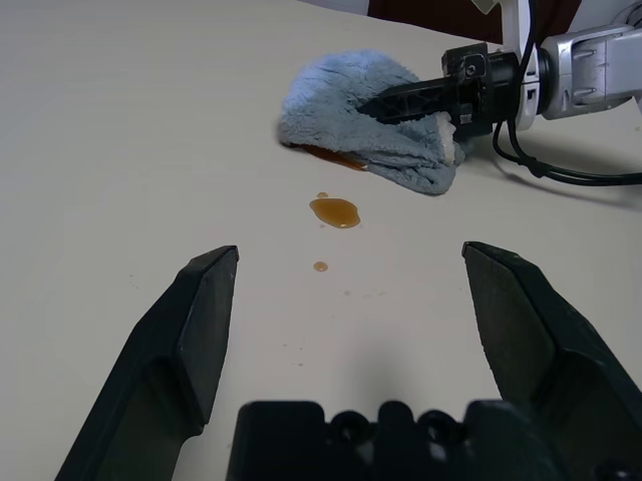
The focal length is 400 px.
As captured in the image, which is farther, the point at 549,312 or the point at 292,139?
the point at 292,139

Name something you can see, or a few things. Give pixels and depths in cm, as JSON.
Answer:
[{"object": "pale cream hem", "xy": [446, 138], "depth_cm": 31.1}]

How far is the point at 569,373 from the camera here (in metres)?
0.07

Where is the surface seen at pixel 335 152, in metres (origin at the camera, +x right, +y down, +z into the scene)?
(0.012, -0.076, 0.336)

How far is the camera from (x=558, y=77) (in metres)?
0.29

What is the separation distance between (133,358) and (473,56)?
303 mm

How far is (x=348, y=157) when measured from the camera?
0.33m

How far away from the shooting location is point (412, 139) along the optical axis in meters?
0.32

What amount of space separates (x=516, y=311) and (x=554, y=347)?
16mm

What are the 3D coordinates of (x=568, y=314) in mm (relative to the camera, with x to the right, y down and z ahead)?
(50, 15, 80)

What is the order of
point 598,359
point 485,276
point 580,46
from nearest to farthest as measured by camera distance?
point 598,359
point 485,276
point 580,46

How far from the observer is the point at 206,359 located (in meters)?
0.10

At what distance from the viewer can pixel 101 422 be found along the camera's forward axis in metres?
0.07

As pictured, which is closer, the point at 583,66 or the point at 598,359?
the point at 598,359

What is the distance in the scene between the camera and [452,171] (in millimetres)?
319

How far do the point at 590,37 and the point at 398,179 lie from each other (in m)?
0.17

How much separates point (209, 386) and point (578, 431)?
7.8cm

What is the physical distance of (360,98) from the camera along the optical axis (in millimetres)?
323
